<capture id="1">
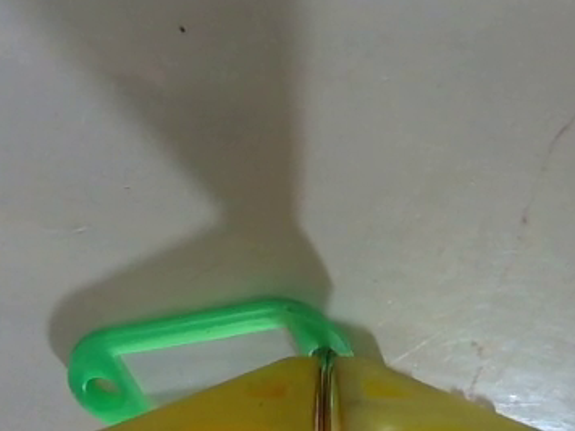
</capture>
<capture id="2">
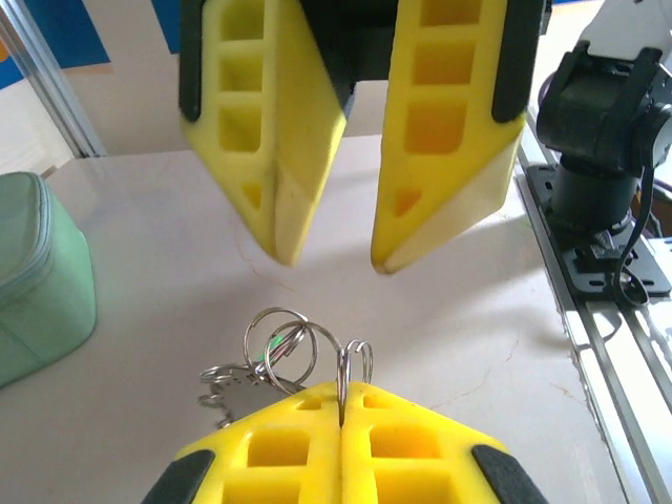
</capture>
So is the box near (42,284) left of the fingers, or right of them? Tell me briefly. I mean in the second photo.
My answer: left.
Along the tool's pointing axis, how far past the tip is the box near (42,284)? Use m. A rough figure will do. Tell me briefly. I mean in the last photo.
Close to 0.21 m.
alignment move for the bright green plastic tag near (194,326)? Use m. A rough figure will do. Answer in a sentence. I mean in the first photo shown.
0.02 m left and 0.00 m up should do it.
